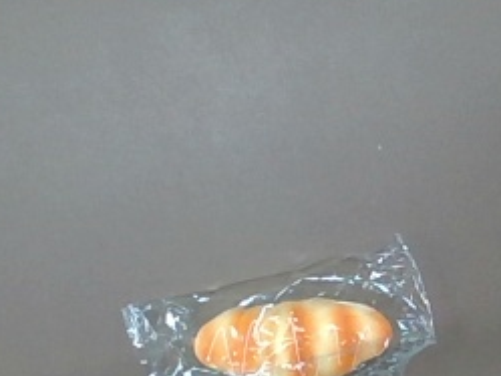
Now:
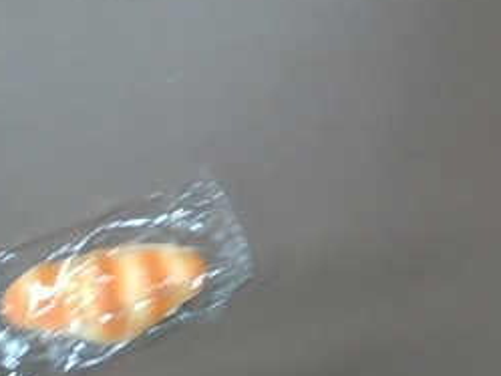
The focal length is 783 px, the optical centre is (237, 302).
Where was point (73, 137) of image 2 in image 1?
[280, 194]
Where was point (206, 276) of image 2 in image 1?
[393, 338]
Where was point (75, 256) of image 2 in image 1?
[271, 305]
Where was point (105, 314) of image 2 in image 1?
[296, 363]
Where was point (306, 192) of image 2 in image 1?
[494, 266]
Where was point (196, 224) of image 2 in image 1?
[387, 286]
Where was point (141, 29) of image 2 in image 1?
[356, 100]
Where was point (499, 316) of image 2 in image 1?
out of view
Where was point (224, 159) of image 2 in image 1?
[418, 228]
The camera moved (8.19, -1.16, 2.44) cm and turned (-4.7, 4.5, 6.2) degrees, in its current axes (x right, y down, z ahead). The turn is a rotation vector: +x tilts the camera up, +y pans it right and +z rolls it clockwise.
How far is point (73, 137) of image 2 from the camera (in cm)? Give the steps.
Same point in image 1: (280, 194)
Lens distortion: small
Without the rotation = (280, 194) rotated by (4.7, -4.5, -6.2) degrees = (203, 127)
Parallax in x = 203 - 73 = 130 px
Pixels from centre = 203 - 237 = -34 px
Depth = (focal length * move right - pixels from centre * move ahead) / parallax = (783 * 8.19 - (-34) * 2.44) / 130 = (6412.77 - (-82.96)) / 130 = 6495.73 / 130 = 50.0 cm
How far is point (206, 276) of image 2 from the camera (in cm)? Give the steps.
Same point in image 1: (393, 338)
Lens distortion: small
Without the rotation = (393, 338) rotated by (4.7, -4.5, -6.2) degrees = (330, 260)
Parallax in x = 330 - 206 = 124 px
Pixels from centre = 330 - 237 = 93 px
Depth = (focal length * move right - pixels from centre * move ahead) / parallax = (783 * 8.19 - 93 * 2.44) / 124 = (6412.77 - 226.92) / 124 = 6185.85 / 124 = 49.9 cm
